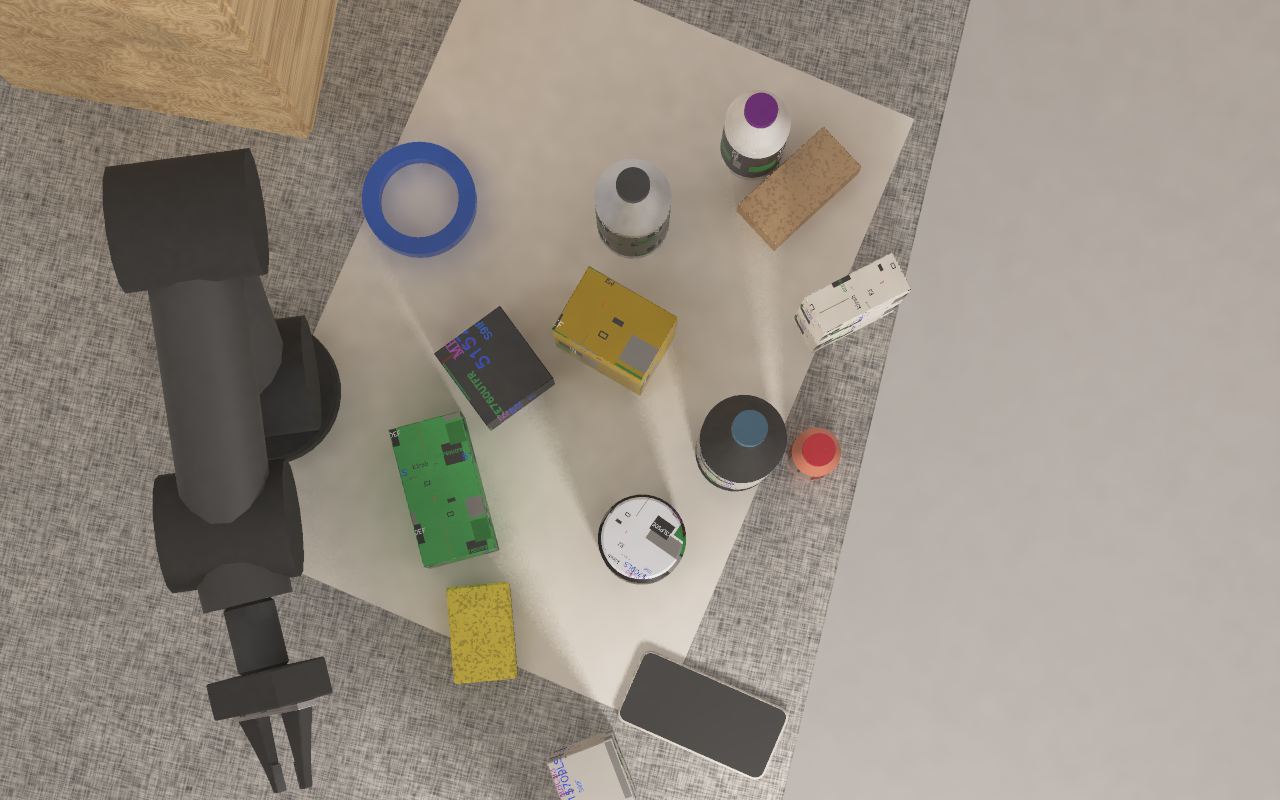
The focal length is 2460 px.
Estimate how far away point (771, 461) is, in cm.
214.4
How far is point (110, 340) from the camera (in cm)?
235.2
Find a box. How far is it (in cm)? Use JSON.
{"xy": [798, 188], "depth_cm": 232.4}
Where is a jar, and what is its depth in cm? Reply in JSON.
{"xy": [641, 539], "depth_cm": 219.1}
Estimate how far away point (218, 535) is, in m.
2.12
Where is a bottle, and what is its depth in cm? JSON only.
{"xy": [754, 134], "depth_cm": 220.9}
